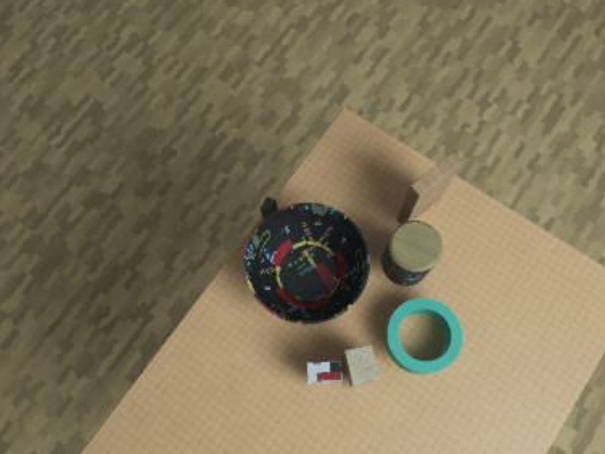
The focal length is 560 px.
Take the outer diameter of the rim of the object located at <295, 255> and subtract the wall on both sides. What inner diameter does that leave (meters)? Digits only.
0.172
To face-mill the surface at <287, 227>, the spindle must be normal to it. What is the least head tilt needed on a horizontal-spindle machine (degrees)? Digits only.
30
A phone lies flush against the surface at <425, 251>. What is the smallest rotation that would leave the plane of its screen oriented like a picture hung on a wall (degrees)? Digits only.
90
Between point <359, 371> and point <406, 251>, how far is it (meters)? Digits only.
0.174
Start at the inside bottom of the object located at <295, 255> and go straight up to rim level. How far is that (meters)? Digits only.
0.075
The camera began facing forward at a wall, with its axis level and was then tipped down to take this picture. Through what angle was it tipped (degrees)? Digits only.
72
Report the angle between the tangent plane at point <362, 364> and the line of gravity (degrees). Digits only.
90
